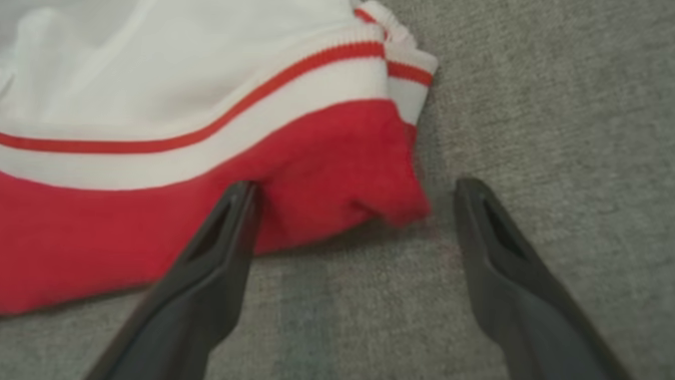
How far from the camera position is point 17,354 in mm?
156

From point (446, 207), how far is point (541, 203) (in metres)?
0.02

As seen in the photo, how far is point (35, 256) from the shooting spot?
158 mm

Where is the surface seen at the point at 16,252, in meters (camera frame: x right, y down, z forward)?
(-0.104, 0.020, 0.161)

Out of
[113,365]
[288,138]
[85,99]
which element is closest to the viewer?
[113,365]

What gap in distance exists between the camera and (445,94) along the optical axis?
109 millimetres

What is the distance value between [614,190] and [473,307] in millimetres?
34

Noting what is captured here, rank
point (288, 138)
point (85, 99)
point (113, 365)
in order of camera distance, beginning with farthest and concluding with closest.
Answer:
point (85, 99) → point (288, 138) → point (113, 365)

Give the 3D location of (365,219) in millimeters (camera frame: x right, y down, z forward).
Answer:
(7, 6, 112)

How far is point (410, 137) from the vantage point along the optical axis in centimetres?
10.7

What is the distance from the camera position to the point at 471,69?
109 mm

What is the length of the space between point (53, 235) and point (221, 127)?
6.9 cm

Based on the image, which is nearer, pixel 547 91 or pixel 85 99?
pixel 547 91

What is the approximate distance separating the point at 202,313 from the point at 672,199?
8.5 cm

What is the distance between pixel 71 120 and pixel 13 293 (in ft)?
0.19

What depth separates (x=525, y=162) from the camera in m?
0.10

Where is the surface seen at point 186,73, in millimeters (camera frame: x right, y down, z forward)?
(-46, -36, 148)

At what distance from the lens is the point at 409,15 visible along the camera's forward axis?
12.2cm

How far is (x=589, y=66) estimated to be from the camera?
3.83 inches

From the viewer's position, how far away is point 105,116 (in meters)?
0.16

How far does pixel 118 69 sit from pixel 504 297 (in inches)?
5.59

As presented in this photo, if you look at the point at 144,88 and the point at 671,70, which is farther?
the point at 144,88
